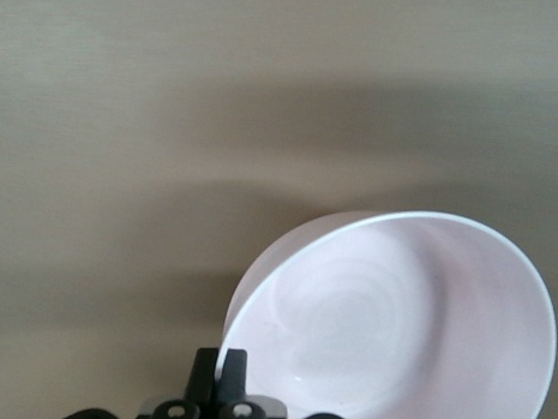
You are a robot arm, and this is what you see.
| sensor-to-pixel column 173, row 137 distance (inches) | 7.5 |
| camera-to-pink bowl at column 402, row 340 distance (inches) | 7.7 |
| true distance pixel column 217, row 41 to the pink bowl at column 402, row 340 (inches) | 5.7 |
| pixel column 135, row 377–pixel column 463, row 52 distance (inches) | 8.0 |
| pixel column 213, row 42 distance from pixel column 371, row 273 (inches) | 4.4 |
